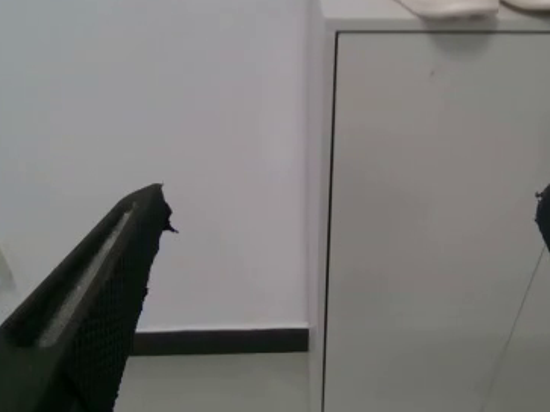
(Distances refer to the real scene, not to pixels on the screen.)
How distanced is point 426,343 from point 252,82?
40.7 cm

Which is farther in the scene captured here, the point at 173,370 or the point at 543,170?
the point at 173,370

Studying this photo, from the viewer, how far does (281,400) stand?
2.926ft

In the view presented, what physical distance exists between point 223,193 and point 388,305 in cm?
32.8

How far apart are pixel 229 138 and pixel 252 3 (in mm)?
185

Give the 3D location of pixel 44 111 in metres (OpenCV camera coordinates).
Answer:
(-0.310, -0.128, 0.698)

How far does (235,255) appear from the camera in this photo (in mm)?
839

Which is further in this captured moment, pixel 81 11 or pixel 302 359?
pixel 302 359

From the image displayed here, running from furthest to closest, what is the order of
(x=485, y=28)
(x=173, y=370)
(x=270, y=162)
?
(x=173, y=370) > (x=270, y=162) > (x=485, y=28)

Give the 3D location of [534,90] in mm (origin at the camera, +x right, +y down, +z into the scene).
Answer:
(219, -98, 404)

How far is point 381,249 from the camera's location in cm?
50.0

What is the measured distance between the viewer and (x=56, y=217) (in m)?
0.793

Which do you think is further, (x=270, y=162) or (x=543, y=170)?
(x=270, y=162)

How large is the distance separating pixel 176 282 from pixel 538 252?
0.585 m

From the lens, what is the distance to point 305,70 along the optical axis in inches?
25.98

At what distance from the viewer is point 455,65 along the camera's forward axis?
1.281 ft

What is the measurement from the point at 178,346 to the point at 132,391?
0.110 meters

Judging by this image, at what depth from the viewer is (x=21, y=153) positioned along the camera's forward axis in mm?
734

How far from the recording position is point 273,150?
72.8cm

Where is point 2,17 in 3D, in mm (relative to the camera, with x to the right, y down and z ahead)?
(-331, -230, 634)

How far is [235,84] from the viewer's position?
677mm

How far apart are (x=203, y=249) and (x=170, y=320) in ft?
0.597

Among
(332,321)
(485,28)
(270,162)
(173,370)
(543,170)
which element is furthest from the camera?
(173,370)
